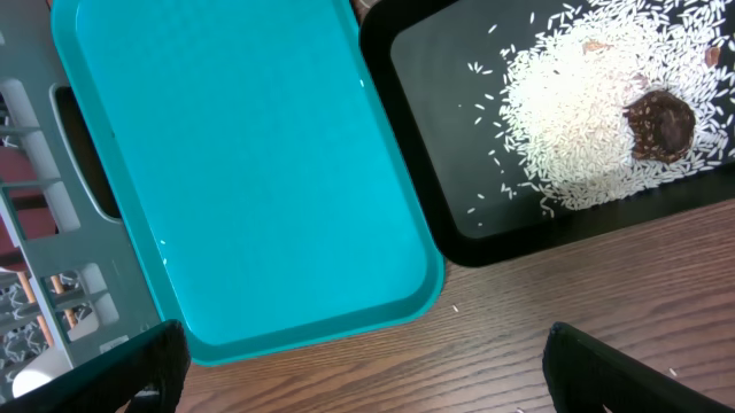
### Camera distance of the spot at (x=396, y=109) in mm? A rough figure will do.
Estimated at 282 mm.

### Depth reading at the spot at (x=80, y=43) in mm? A rough figure will do.
Looks like 388 mm.

### What depth does the camera see the spot at (x=627, y=43) at in mm? A rough figure will do.
229 mm, roughly.

### Give me the depth of the spot at (x=303, y=343). Use mm. A rough figure will do.
I'd say 334 mm.

### The spot at (x=627, y=43) and the spot at (x=396, y=243): distance in mm? A rough figure will do.
Looks like 204 mm.

### between the spot at (x=705, y=26) and the spot at (x=206, y=57) which is further from camera
Farther: the spot at (x=206, y=57)

